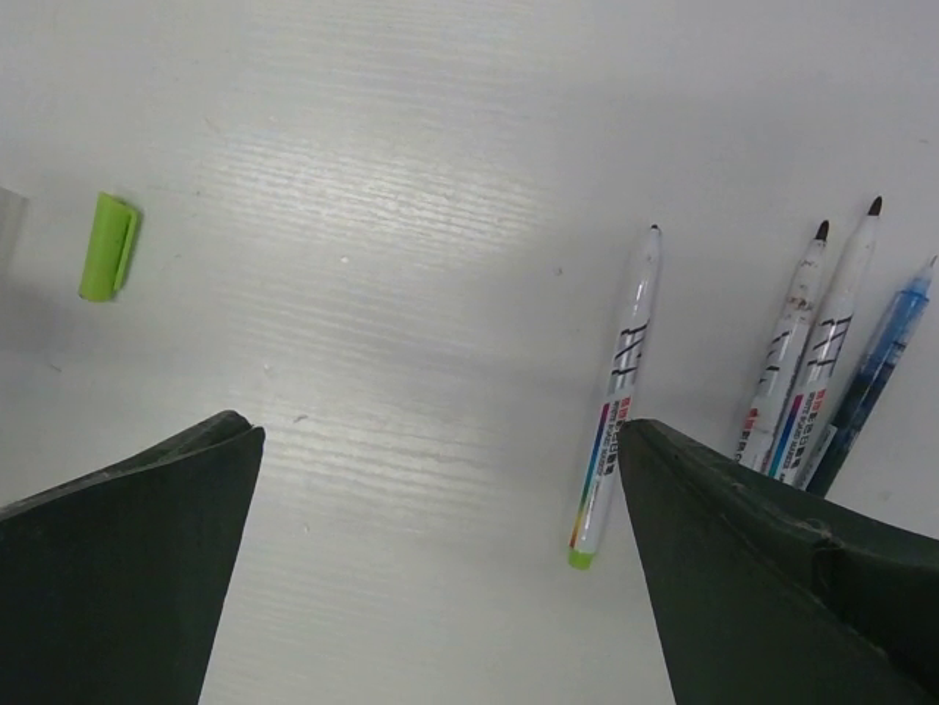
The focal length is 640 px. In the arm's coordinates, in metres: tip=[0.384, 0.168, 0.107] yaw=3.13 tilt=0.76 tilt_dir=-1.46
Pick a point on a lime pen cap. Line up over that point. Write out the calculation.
Lime pen cap: pixel (116, 219)
Spot straight below the gripper: (466, 369)
Gap right in the image ≈ -0.135 m
Gap up in the image ≈ 0.055 m
Image right, in the arm's axes = (cos(yaw), sin(yaw)) = (cos(3.13), sin(3.13)) = (-1.000, 0.012)
Image up, in the arm's axes = (-sin(yaw), cos(yaw)) = (-0.012, -1.000)
Move = gap right × image right + gap up × image up = -0.135 × (-1.000, 0.012) + 0.055 × (-0.012, -1.000) = (0.134, -0.057) m
New position = tip + move = (0.384, 0.168) + (0.134, -0.057) = (0.518, 0.111) m
Length of the move = √(0.134² + (-0.057)²) = 0.146 m
Lined up already (within 0.02 m)? 0.146 ≥ 0.02, so no
